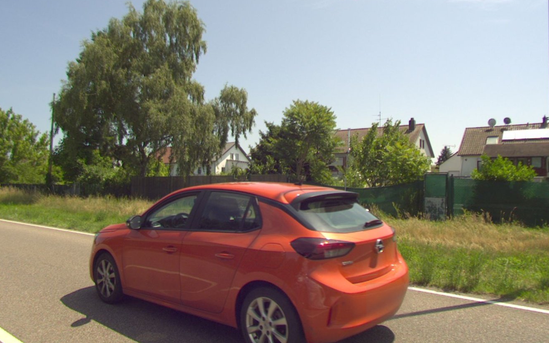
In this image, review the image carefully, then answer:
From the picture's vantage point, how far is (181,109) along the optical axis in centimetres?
2577

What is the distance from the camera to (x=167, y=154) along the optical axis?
2840 centimetres

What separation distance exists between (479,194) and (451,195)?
998 millimetres

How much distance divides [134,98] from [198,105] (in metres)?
6.08

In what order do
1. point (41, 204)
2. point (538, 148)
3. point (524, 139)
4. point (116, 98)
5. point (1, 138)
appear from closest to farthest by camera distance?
point (41, 204) → point (116, 98) → point (538, 148) → point (524, 139) → point (1, 138)

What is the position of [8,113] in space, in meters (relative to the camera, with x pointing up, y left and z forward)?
(7.03, 33.48, 50.74)

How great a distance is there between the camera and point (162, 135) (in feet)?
86.8

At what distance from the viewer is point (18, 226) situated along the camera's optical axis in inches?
568

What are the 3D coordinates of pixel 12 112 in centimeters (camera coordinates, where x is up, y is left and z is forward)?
(727, 3310, 5085)

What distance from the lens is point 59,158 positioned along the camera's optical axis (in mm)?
39714

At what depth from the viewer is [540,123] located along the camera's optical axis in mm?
48828

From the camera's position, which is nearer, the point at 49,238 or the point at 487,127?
the point at 49,238

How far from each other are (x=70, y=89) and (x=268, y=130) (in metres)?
13.0

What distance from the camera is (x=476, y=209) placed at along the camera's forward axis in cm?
1598

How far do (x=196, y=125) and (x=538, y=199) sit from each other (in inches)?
788

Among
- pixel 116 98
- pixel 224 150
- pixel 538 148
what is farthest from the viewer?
pixel 538 148

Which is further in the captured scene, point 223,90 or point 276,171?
point 223,90

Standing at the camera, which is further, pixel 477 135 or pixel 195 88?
pixel 477 135

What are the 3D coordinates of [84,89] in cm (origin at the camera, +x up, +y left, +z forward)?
(519, 1236, 2636)

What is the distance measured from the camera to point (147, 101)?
2827 centimetres

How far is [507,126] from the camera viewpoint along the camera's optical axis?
50.7 meters

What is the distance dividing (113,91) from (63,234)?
1938cm

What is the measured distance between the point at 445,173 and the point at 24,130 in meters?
50.5
